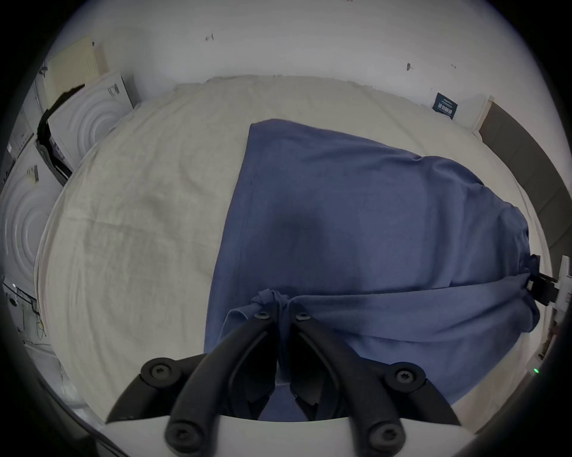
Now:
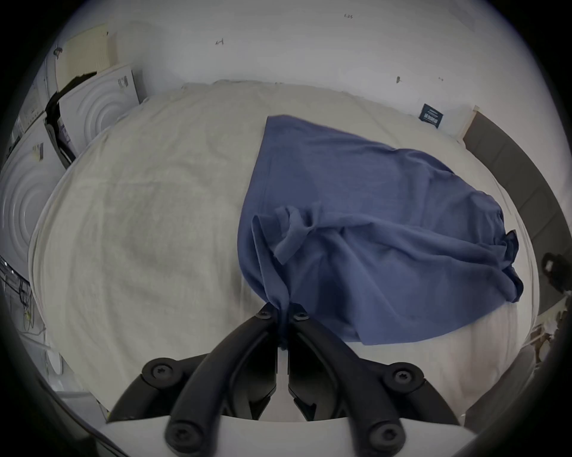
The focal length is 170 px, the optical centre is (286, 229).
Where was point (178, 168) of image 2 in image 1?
[147, 206]
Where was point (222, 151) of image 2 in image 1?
[194, 179]
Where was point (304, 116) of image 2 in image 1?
[303, 116]
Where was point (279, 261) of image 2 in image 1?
hidden
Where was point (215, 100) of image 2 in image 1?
[201, 103]
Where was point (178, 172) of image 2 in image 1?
[147, 212]
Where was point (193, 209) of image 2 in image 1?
[159, 272]
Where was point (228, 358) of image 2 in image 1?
on the gripper
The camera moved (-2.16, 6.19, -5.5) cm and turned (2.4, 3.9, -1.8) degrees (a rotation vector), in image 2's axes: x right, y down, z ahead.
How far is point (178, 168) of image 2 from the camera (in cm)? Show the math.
Same point in image 1: (147, 206)
Lens distortion: too large to triangulate
Depth ~ 20.3 cm
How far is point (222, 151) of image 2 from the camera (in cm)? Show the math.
Same point in image 1: (194, 179)
Lens distortion: too large to triangulate
Depth ~ 22.5 cm
